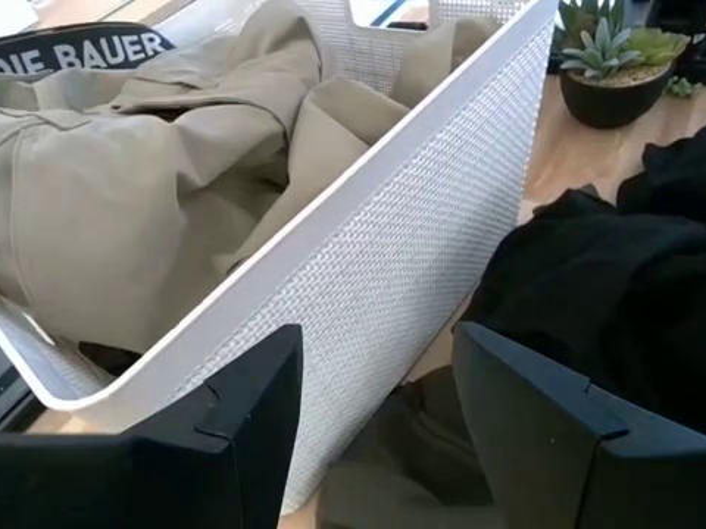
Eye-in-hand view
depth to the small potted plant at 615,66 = 18.6 in
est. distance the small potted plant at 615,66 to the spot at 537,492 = 20.2 in
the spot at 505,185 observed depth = 14.7 in
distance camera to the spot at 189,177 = 9.3 in
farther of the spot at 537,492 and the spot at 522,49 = the spot at 522,49
